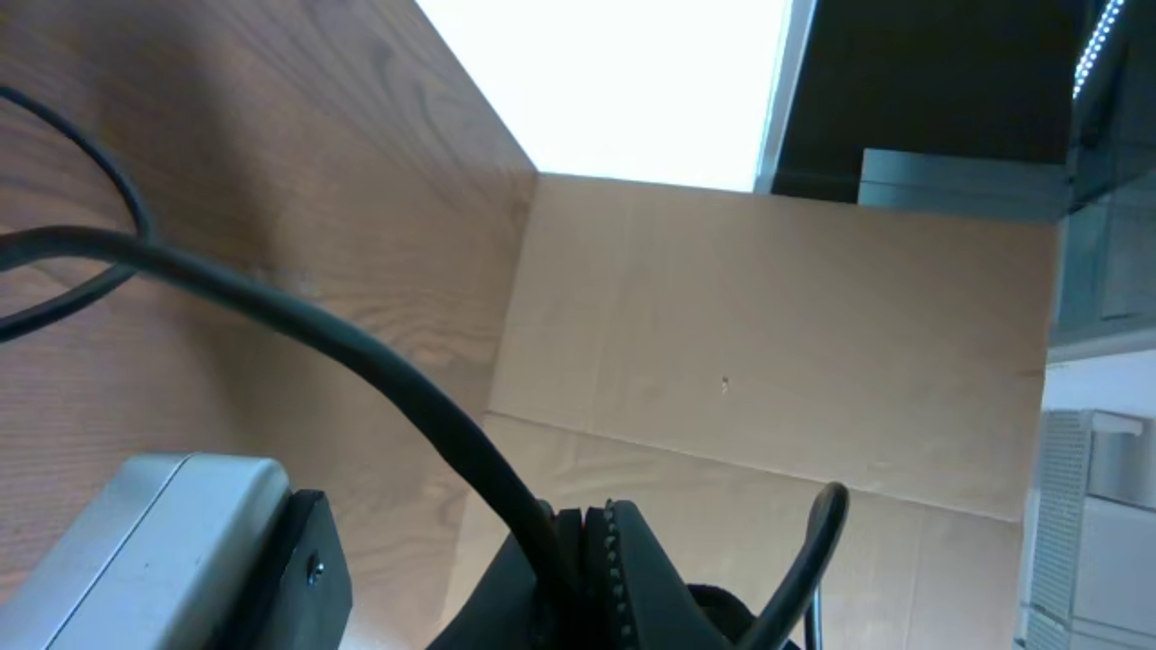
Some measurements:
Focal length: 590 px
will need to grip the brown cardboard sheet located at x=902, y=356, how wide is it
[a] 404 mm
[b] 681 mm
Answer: a
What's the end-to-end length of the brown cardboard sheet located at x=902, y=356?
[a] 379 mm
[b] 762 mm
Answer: b
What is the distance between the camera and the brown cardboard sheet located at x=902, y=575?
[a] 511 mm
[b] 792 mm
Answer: b
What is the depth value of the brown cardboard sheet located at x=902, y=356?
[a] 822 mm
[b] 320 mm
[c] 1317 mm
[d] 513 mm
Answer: a
